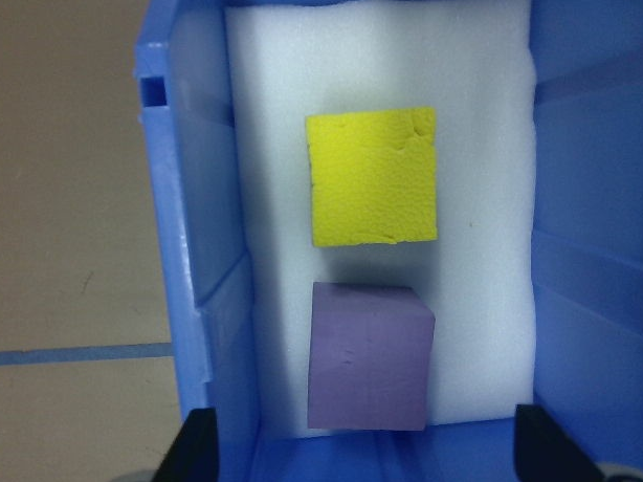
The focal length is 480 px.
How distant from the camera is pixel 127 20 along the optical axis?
29.4cm

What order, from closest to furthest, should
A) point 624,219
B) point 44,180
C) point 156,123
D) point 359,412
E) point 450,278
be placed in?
point 156,123, point 624,219, point 359,412, point 450,278, point 44,180

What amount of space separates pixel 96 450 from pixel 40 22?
0.28 m

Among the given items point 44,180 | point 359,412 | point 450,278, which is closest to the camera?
point 359,412

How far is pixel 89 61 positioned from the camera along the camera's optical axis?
0.30 metres

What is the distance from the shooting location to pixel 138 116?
30.2 centimetres

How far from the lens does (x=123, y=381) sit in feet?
1.09

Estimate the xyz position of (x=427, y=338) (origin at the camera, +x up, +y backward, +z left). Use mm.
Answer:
(-47, -232, -51)

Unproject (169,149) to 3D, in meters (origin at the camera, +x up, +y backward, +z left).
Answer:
(0.033, -0.174, 0.054)

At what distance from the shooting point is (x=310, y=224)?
0.919ft

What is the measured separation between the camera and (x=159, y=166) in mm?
175

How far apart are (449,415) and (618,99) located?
0.20 m

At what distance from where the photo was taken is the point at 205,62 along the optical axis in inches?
8.60

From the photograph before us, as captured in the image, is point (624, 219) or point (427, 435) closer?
point (624, 219)

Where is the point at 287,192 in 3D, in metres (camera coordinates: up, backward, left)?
(0.028, -0.278, 0.019)

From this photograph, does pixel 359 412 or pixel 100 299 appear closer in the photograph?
pixel 359 412

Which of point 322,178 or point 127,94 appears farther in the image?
point 127,94

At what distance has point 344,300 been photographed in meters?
0.25

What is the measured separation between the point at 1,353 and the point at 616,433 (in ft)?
1.21

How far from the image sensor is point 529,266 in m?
0.28

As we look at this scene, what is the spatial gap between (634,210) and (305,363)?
18.8cm

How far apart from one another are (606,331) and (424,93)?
0.498ft

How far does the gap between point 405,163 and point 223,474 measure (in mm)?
161
